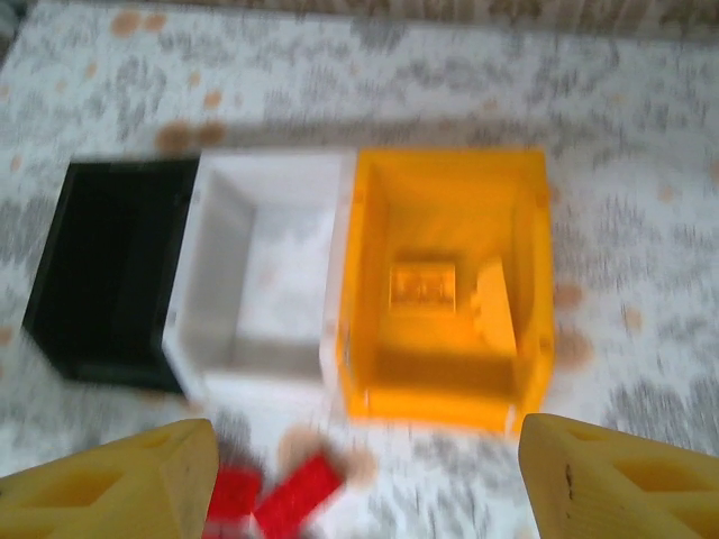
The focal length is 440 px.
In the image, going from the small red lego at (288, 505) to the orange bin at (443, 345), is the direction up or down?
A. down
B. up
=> B.
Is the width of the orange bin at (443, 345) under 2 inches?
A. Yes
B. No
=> B.
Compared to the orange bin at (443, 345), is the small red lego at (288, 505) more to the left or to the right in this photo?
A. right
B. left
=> B.
